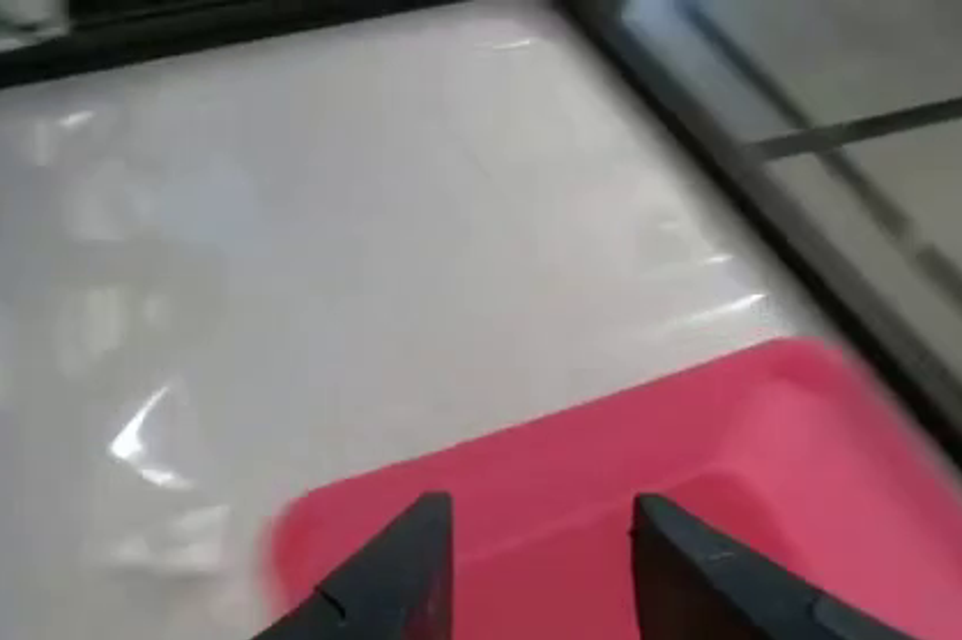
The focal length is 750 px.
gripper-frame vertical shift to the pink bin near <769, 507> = Down 0.075 metres.
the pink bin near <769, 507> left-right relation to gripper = Right.
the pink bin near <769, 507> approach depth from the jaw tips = 0.151 metres.
